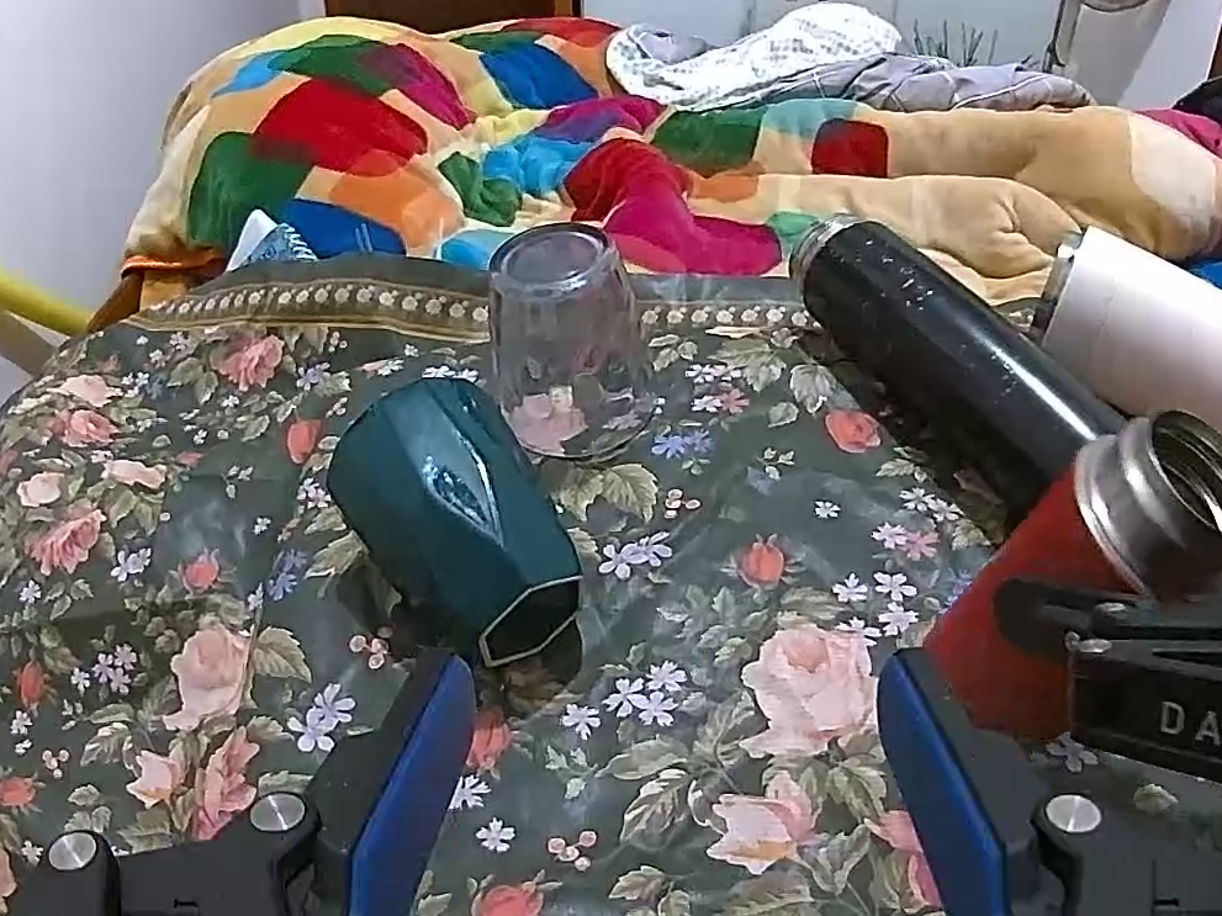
Prompt: Sweeping the red cup near (1030, 547) farther from the teal cup near (461, 528): fingers go on which side of the red cup near (1030, 547), left or right, in the camera view?
Response: left

Prompt: Would a person facing the camera see the red cup near (1030, 547) to the right of the teal cup near (461, 528)?
Response: no

